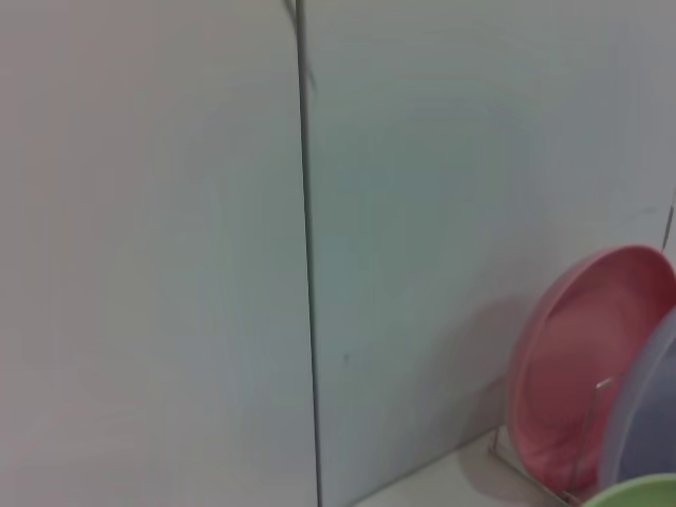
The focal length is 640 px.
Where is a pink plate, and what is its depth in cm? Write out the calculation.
Location: (581, 370)
Endpoints: (529, 472), (631, 245)
Apparent size = √((631 − 529)² + (472 − 245)²) = 249 px
True size ≈ 18.1 cm
Depth = focal length × true size ÷ apparent size = 640 × 18.1 ÷ 249 = 46.5 cm
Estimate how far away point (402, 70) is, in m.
0.385
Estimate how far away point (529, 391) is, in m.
0.481
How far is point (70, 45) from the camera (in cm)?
28.4
